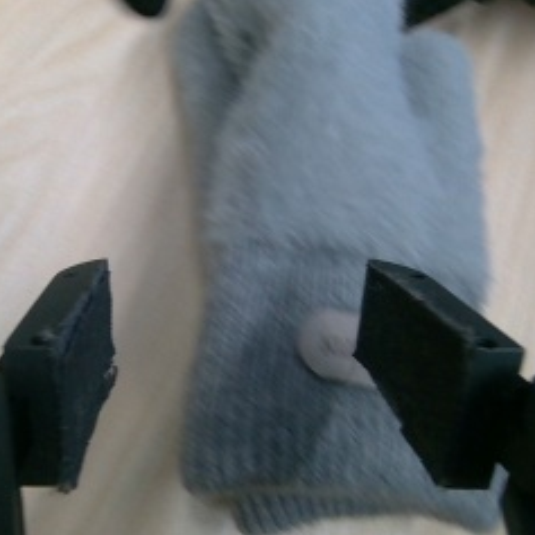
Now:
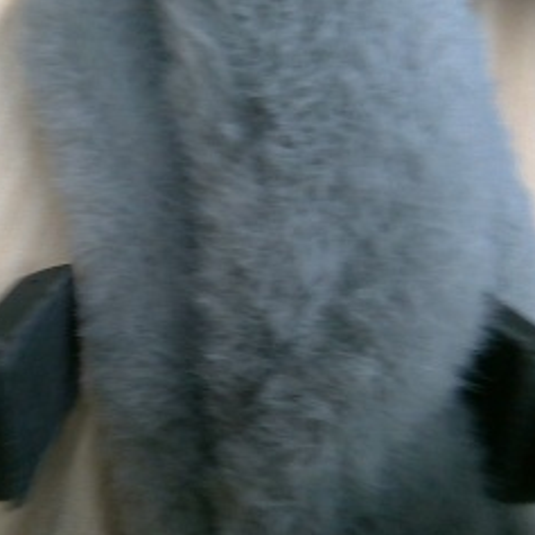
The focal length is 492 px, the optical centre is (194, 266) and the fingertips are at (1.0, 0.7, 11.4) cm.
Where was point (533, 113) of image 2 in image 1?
[522, 114]
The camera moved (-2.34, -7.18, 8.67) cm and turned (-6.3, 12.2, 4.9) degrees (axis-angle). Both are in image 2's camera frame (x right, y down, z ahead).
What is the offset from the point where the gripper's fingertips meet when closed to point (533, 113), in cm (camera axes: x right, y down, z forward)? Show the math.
Match in image 1: (522, 114)
Lens distortion: small
Without the rotation = (522, 114) rotated by (6.3, -12.2, -4.9) degrees = (383, 50)
Disparity in x = 383 − 533 = -150 px
Pixels from centre = 383 − 194 = 189 px
Depth = (focal length × move right − pixels from centre × move ahead) / disparity = (492 × (-2.34) − 189 × 8.67) / (-150) = (-1151.28 − 1638.63) / (-150) = -2789.91 / (-150) = 18.6 cm
Right of the camera ≈ 13.0 cm
Down from the camera ≈ -5.9 cm
From the fingertips = (right, down, depth) − fingertips = (13.0, -5.9, 18.6) − (1.0, 0.7, 11.4) = (12.0, -6.6, 7.2) cm
Would closing now pinch that exact spot? no
